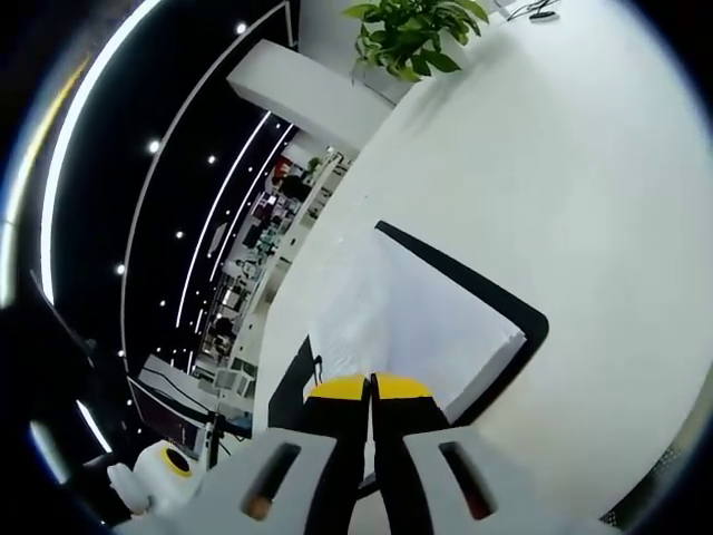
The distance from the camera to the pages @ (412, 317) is 19.6 cm.
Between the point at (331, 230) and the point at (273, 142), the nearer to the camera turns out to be the point at (331, 230).
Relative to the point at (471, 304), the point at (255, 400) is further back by 46.9 cm.
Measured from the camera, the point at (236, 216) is 568.3 cm away.
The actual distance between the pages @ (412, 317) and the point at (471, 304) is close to 6.0 cm.
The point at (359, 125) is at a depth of 238.7 cm.
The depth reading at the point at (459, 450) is 4.9 cm.
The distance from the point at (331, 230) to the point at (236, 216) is 623.7 cm.
